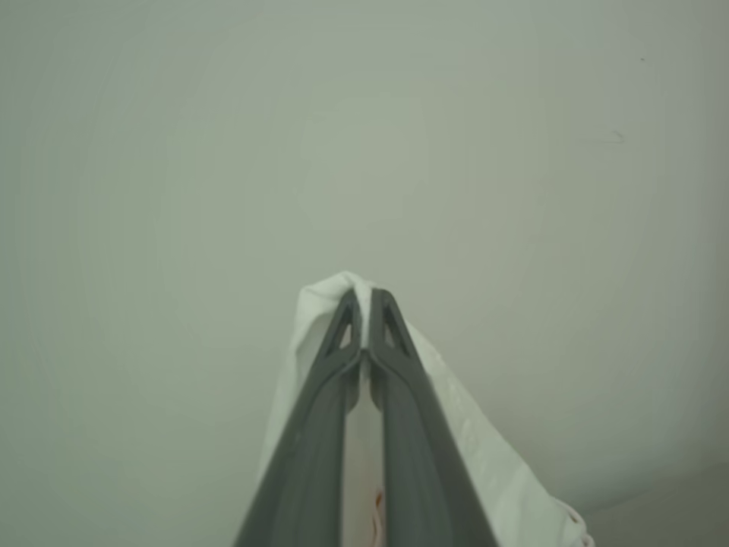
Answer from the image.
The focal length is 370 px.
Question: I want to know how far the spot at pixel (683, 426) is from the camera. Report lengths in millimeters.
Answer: Approx. 573 millimeters.

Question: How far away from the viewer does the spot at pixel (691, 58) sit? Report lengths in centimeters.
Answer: Approx. 48.5 centimeters.

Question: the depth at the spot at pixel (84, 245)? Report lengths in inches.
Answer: Approx. 14.3 inches.

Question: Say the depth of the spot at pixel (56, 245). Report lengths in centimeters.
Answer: Approx. 35.8 centimeters.

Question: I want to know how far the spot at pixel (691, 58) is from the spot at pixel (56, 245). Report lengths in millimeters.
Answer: Approx. 813 millimeters.

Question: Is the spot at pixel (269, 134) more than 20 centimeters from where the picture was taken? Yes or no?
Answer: Yes.

